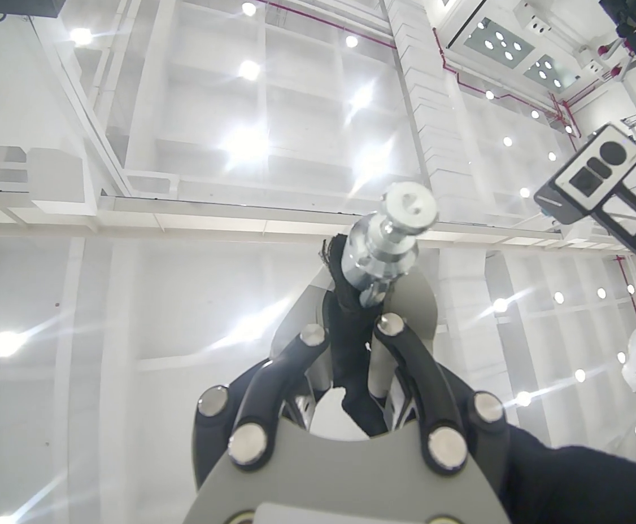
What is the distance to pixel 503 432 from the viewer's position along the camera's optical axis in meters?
0.058

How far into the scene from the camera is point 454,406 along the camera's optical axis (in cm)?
6.0

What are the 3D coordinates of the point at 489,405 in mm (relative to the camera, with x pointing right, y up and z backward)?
(45, -37, -65)

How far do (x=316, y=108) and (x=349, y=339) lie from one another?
4841 mm

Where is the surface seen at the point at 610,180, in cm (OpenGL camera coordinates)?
(18.5, 5.2, -14.8)

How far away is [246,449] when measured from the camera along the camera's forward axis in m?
0.055

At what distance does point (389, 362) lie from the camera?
86mm

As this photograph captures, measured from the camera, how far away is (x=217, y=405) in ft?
0.238

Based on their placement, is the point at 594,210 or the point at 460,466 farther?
the point at 594,210

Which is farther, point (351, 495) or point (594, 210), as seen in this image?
point (594, 210)

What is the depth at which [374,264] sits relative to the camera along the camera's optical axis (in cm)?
8.7

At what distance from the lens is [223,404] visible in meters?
0.072

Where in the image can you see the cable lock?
(386, 243)

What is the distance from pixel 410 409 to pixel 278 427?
0.034 m

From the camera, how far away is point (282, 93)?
4.204 meters

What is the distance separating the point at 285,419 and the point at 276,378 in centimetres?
1.1

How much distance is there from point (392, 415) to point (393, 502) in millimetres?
42
